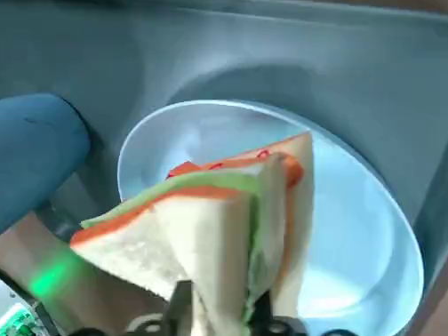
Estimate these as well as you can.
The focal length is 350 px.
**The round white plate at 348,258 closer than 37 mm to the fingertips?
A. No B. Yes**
A

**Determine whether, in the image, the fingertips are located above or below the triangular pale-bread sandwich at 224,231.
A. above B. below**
B

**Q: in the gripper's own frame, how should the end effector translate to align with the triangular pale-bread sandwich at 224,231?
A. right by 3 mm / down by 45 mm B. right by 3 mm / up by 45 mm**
B

